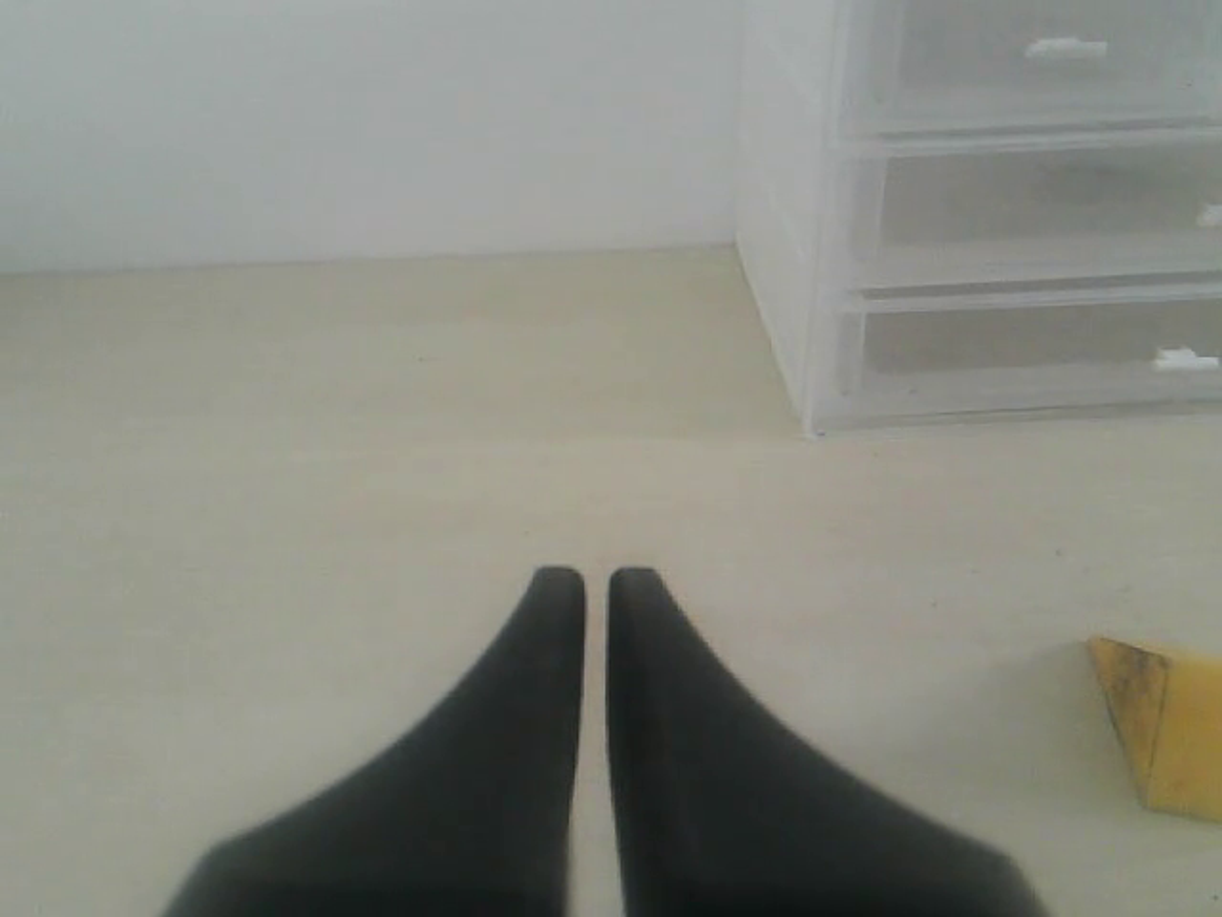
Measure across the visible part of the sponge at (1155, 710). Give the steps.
Physical size ≈ 5.1 cm
Edges: (1155, 648), (1155, 809)
Apparent size = 809 - 648 = 161 px
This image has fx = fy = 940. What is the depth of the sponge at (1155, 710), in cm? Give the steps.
Depth = focal length · physical size / apparent size = 940 · 5.1 / 161 = 29.8 cm
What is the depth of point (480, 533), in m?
0.433
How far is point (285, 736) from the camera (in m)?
0.344
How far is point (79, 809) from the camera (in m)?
0.323
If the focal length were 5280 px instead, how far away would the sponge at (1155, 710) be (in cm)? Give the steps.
Depth = focal length · physical size / apparent size = 5280 · 5.1 / 161 = 167.3 cm
